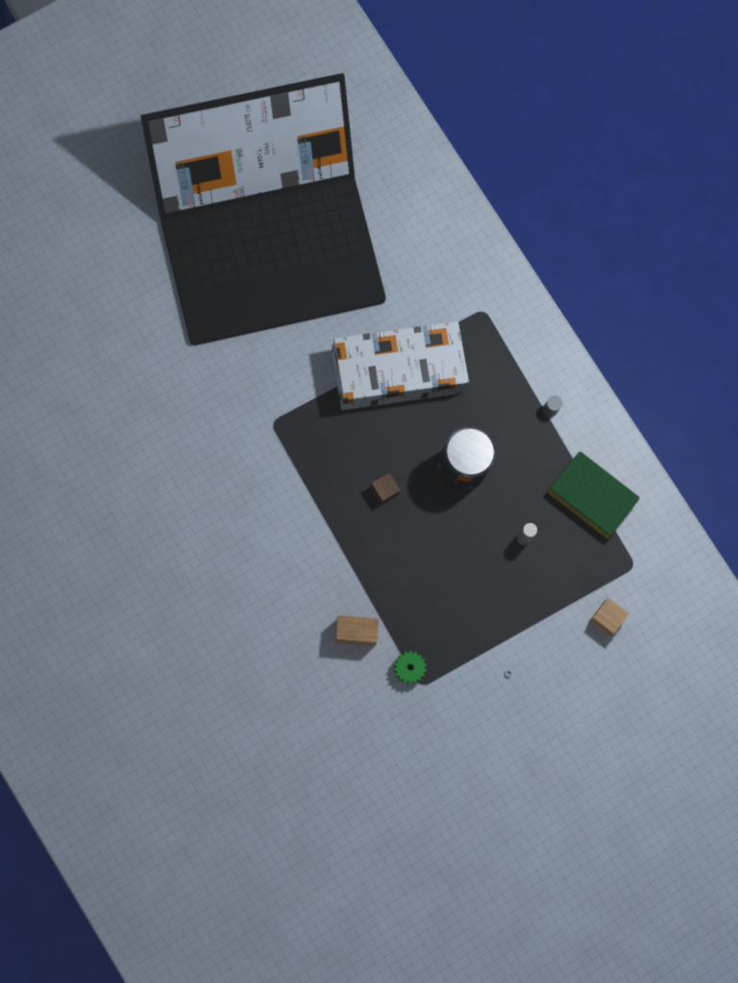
<question>Distance of the gear at pixel (x=404, y=670) from the lens? [meters]</question>
<answer>2.93</answer>
<question>Give an estimate of the distance between pixel (x=254, y=267) and pixel (x=180, y=243). [meters]</question>
<answer>0.12</answer>
<question>Is the laptop at pixel (x=262, y=209) nearer than 2m to the camera or not? True or false?</question>
<answer>false</answer>
<question>Measure the straight-line distance from the gear at pixel (x=404, y=670) to the block at pixel (x=608, y=617). [meters]</question>
<answer>0.31</answer>
<question>Any idea how far the cylinder at pixel (x=527, y=534) is from the laptop at pixel (x=262, y=209)? [meters]</question>
<answer>0.63</answer>
<question>Say the depth of the block at pixel (x=608, y=617). [meters]</question>
<answer>2.95</answer>
<question>Range to the cylinder at pixel (x=527, y=534)? [meters]</question>
<answer>2.93</answer>
<question>Can you tell how far pixel (x=254, y=267) is from the camera? [meters]</question>
<answer>3.04</answer>
